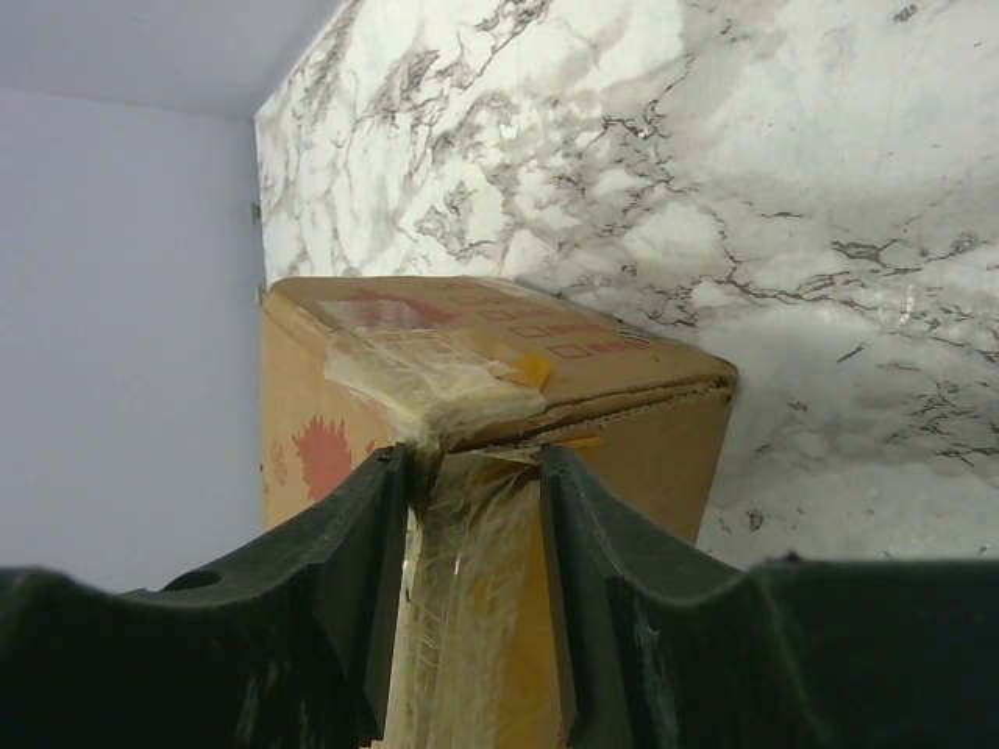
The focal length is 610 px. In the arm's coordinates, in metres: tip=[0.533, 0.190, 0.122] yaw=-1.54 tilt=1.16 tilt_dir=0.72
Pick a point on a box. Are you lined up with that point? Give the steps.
Box: pixel (476, 373)
Going straight down, the gripper lands at: (652, 432)
Error right in the image ≈ -0.010 m
Error up in the image ≈ 0.020 m
Image right, in the arm's axes = (cos(yaw), sin(yaw)) = (cos(-1.54), sin(-1.54)) = (0.031, -1.000)
Image up, in the arm's axes = (-sin(yaw), cos(yaw)) = (1.000, 0.031)
Move = error right · image right + error up · image up = -0.010 · (0.031, -1.000) + 0.020 · (1.000, 0.031) = (0.020, 0.011) m
New position = tip + move = (0.533, 0.190) + (0.020, 0.011) = (0.553, 0.201) m
Length of the move = √(0.020² + 0.011²) = 0.023 m
Lined up (within 0.02 m)? 0.023 ≥ 0.02, so no
